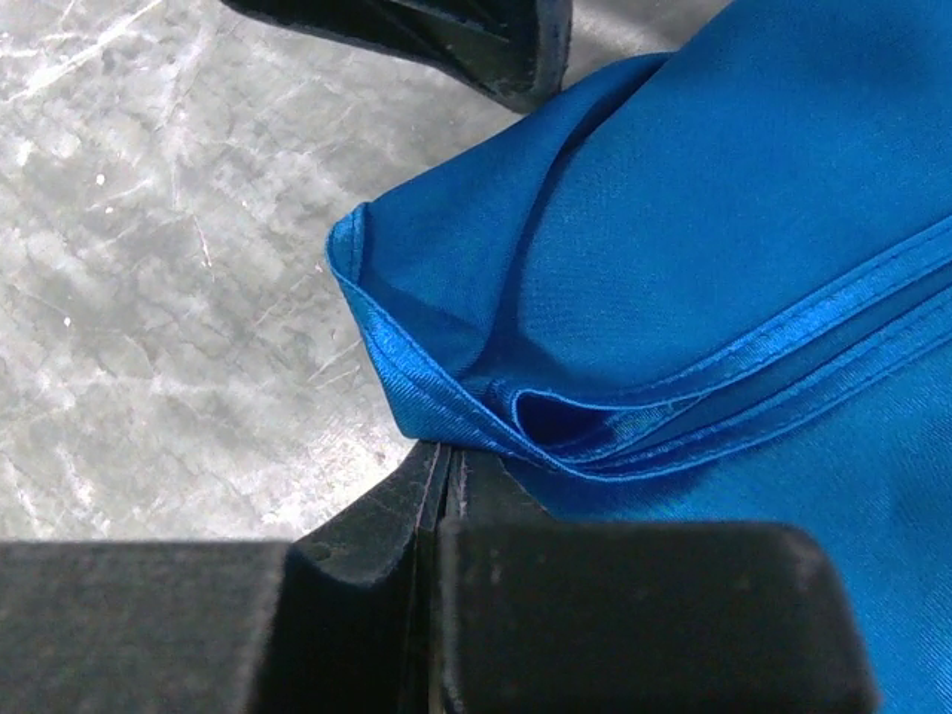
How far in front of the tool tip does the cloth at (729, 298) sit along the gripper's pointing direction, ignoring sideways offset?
1.7 cm
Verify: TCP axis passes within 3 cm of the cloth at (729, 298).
No
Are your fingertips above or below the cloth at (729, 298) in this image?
Below
